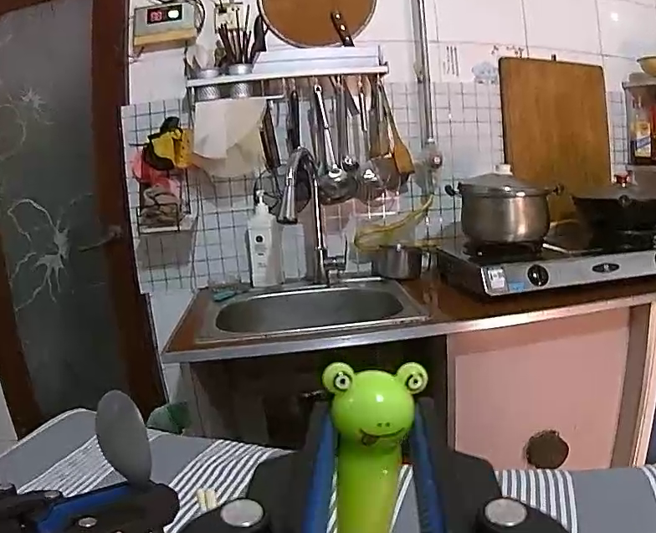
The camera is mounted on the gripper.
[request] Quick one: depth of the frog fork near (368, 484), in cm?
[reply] 11.5 cm
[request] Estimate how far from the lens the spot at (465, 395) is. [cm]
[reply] 115.3 cm
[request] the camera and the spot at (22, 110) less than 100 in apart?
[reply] Yes
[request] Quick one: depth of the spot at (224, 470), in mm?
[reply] 571 mm
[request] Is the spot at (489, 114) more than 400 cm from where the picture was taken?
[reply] No
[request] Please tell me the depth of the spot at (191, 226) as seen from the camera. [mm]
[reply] 1546 mm
